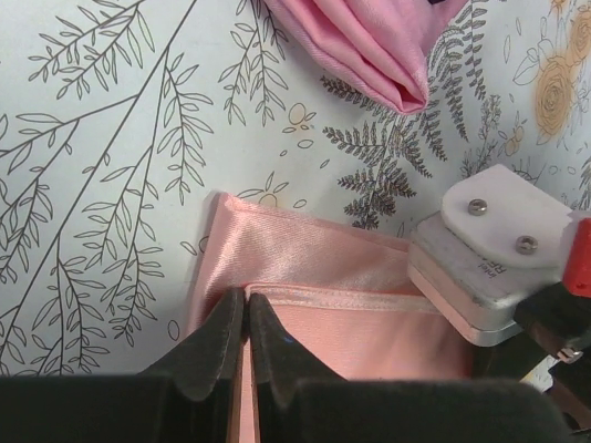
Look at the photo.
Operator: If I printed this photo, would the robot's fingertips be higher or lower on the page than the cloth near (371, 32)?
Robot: Lower.
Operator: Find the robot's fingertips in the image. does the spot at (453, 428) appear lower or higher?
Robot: Lower.
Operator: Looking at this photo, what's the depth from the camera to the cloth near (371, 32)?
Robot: Approx. 13.2 centimeters.
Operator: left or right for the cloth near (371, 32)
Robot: Right.
